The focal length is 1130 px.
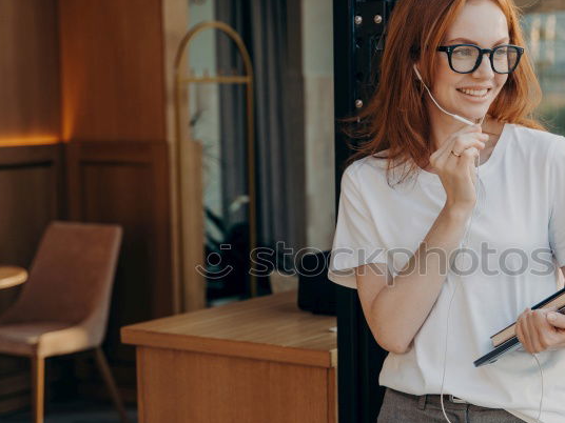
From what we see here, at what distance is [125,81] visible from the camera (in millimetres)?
5751

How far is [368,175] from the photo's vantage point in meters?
1.72

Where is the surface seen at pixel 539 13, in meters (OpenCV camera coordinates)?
(0.53, -0.41, 2.34)

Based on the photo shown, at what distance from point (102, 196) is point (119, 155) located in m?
0.25

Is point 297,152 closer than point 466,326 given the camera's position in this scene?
No

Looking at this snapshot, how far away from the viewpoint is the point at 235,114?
6.20m

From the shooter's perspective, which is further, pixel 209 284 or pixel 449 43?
pixel 209 284

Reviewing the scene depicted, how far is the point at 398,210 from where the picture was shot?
1699 mm

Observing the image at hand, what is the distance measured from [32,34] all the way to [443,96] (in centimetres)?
449

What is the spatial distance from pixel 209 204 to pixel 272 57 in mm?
925

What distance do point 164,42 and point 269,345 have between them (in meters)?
3.38

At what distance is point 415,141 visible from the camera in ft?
5.59

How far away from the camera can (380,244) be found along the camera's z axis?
170 centimetres

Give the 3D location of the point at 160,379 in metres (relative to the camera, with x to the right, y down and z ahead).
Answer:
(-0.28, 0.39, 2.66)

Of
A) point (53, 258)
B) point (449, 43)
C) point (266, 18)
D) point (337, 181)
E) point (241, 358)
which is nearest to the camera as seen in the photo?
point (449, 43)

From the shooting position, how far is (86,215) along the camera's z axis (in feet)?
19.5

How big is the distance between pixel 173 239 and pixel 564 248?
13.4 ft

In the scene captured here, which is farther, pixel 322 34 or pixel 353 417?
pixel 322 34

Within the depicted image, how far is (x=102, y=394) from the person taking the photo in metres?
5.85

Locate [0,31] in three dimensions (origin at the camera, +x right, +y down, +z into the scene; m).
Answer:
(-1.36, -0.87, 5.67)

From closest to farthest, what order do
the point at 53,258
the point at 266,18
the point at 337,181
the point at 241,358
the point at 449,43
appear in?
the point at 449,43
the point at 337,181
the point at 241,358
the point at 53,258
the point at 266,18

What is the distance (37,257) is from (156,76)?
105 cm

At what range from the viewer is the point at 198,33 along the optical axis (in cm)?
604
